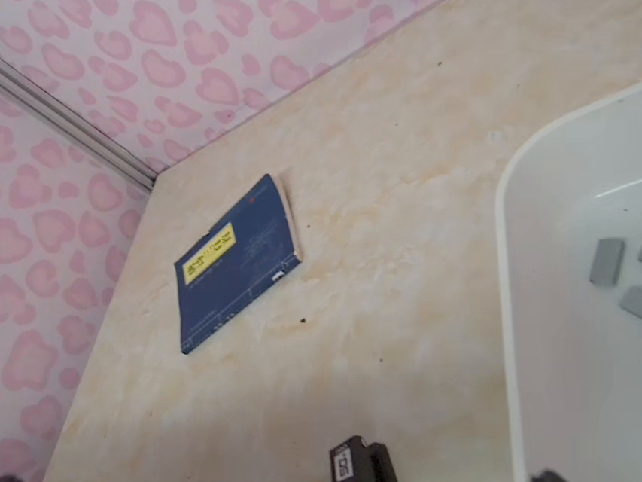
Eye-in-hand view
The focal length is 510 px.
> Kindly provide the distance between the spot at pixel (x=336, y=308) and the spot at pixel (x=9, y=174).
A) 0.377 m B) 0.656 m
B)
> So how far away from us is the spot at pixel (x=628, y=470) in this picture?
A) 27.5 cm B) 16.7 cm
A)
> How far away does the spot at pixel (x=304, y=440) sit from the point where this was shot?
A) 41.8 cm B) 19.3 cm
A)
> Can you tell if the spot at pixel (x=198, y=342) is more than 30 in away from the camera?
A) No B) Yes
A)
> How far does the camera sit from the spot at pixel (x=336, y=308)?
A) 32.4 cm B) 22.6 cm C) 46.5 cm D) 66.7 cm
C)
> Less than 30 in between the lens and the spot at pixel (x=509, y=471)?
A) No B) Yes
B)
